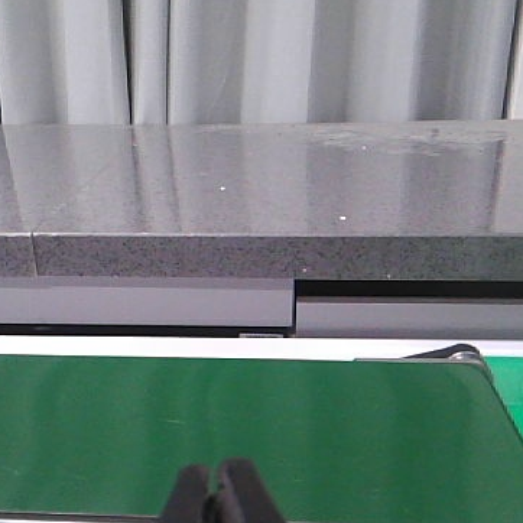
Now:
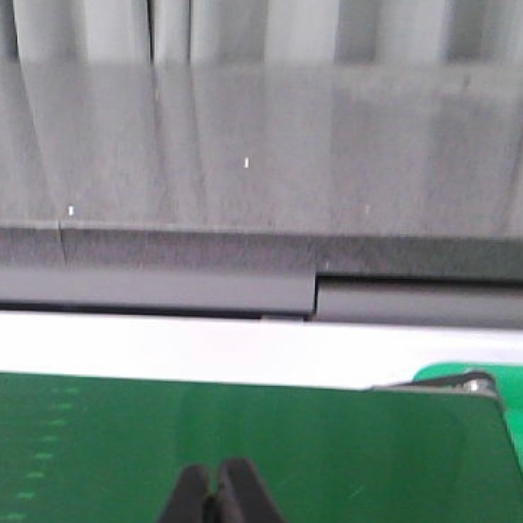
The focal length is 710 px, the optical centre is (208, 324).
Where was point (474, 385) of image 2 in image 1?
[459, 355]
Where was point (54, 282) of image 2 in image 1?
[25, 298]
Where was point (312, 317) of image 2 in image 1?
[291, 333]
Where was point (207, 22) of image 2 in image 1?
[184, 87]
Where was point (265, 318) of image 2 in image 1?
[243, 335]
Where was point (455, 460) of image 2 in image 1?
[446, 417]
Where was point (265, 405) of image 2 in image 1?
[242, 376]
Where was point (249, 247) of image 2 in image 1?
[225, 253]
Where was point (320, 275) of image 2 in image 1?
[297, 282]
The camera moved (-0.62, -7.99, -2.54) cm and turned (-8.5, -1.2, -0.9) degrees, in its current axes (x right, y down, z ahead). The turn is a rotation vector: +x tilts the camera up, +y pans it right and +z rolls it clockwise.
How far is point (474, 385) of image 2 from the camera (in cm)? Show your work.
In image 1: (459, 355)
Lens distortion: small
Without the rotation = (459, 355) rotated by (8.5, 1.2, 0.9) degrees = (477, 253)
Disparity in y = 253 - 385 = -132 px
Pixels from centre = 253 - 324 = -71 px
Depth = (focal length · move down - pixels from centre · move ahead) / disparity = (710 · (-7.99) - (-71) · (-2.54)) / (-132) = (-5672.9 - 180.34) / (-132) = -5853.24 / (-132) = 44.3 cm
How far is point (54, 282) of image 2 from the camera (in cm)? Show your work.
In image 1: (25, 298)
Lens distortion: small
Without the rotation = (25, 298) rotated by (8.5, 1.2, 0.9) degrees = (39, 189)
Disparity in y = 189 - 282 = -93 px
Pixels from centre = 189 - 324 = -135 px
Depth = (focal length · move down - pixels from centre · move ahead) / disparity = (710 · (-7.99) - (-135) · (-2.54)) / (-93) = (-5672.9 - 342.9) / (-93) = -6015.8 / (-93) = 64.7 cm
